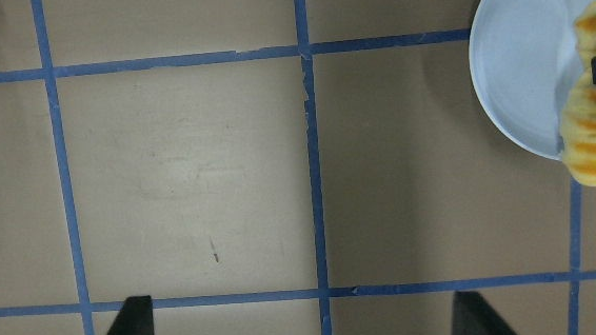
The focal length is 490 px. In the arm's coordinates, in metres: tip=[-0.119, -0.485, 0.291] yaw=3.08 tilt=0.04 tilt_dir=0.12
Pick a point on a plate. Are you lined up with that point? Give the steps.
Plate: at (524, 60)
Where the gripper would land: (289, 151)
Offset right in the picture ≈ 0.208 m
Offset up in the picture ≈ 0.081 m
Picture right, in the arm's axes = (cos(yaw), sin(yaw)) = (cos(3.08), sin(3.08)) = (-0.998, 0.062)
Picture up, in the arm's axes = (-sin(yaw), cos(yaw)) = (-0.062, -0.998)
Move = offset right * picture right + offset up * picture up = 0.208 * (-0.998, 0.062) + 0.081 * (-0.062, -0.998) = (-0.213, -0.068) m
Target = tip + move = (-0.119, -0.485) + (-0.213, -0.068) = (-0.332, -0.553) m
Distance to move = sqrt((-0.213)^2 + (-0.068)^2) = 0.224 m
Lined up (within 0.02 m)? 0.224 >= 0.02, so no
